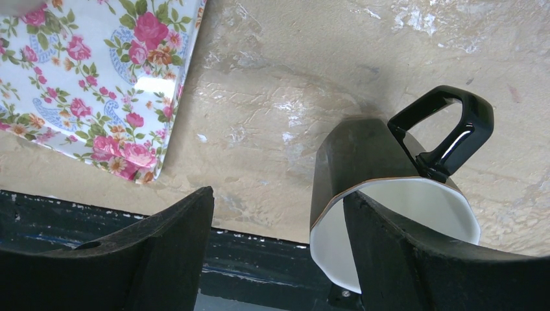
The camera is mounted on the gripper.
- Which side of the gripper, from the camera's view, would an incorrect description put the mug at (373, 161) on, left or right?
1. right 2. left
- 2. left
- Is the part of the floral tray at (96, 53) lost if only the right half of the frame is kept?
1. no 2. yes
- 2. yes
- To set a cup down right next to the mug at (373, 161), which side of the image should it go on, left or right?
1. left 2. right
- 2. right
